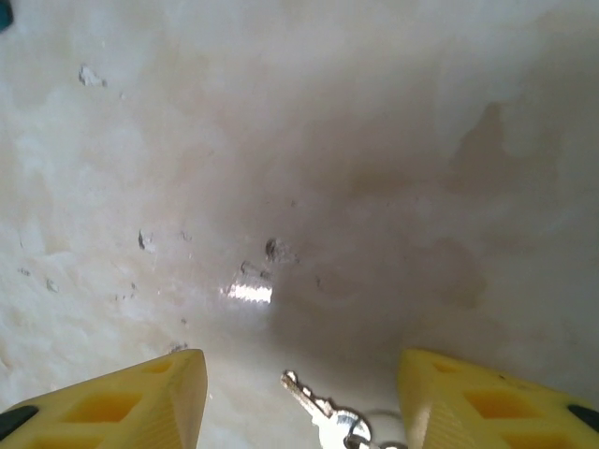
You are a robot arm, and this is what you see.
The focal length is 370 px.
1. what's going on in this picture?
a gripper with two yellow fingers is over a pale, marbled, slightly pitted surface, with a small metal key between the fingertips at the bottom edge.
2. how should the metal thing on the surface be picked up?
pinch it gently by its sides
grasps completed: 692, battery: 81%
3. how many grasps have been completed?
692 grasps
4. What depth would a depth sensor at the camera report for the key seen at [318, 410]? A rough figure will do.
104 millimetres
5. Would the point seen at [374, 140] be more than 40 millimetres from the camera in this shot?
yes
